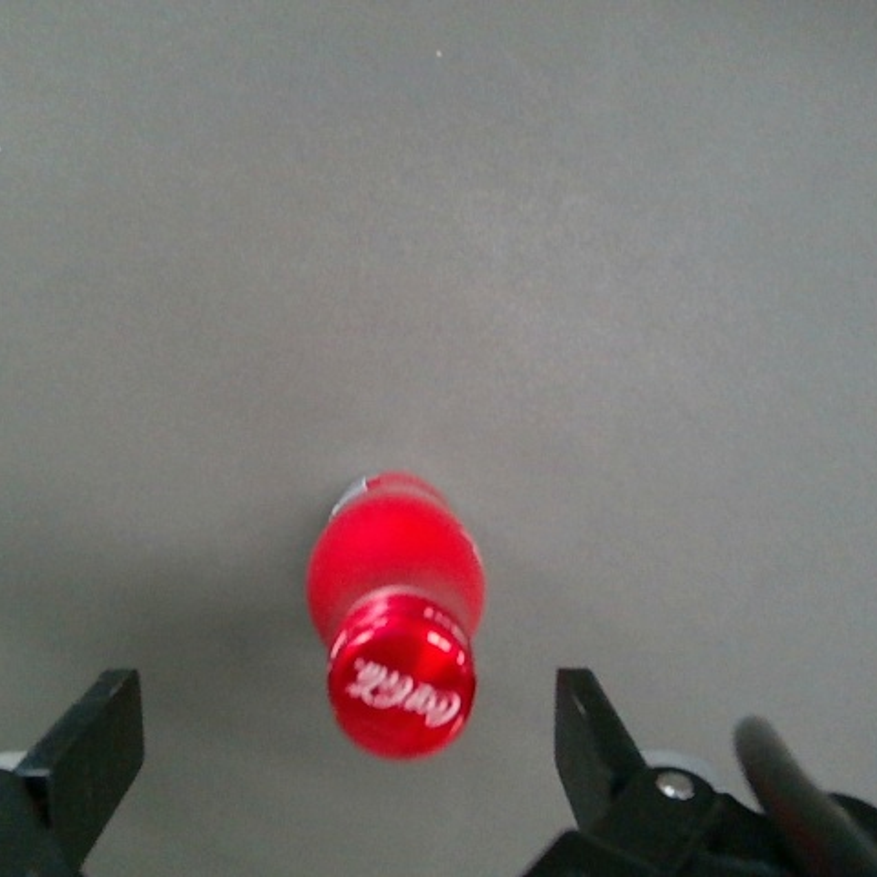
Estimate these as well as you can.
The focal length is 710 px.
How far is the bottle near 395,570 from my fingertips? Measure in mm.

about 31 mm

